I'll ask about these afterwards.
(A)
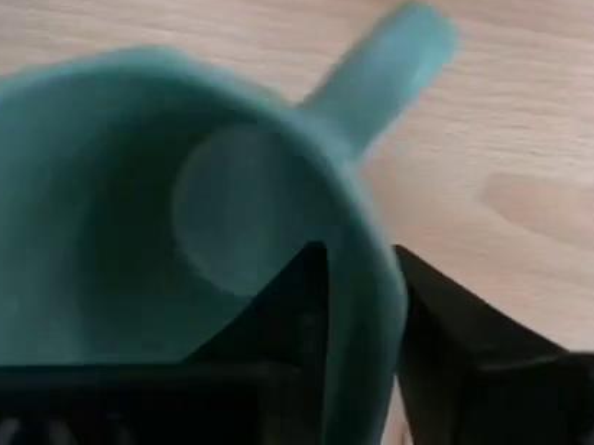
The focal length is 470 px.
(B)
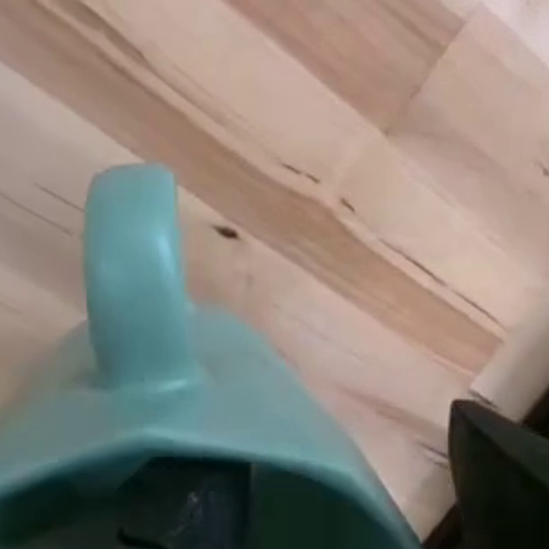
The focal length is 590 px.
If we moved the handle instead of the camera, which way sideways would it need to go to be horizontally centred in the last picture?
right
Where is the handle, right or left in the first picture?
right
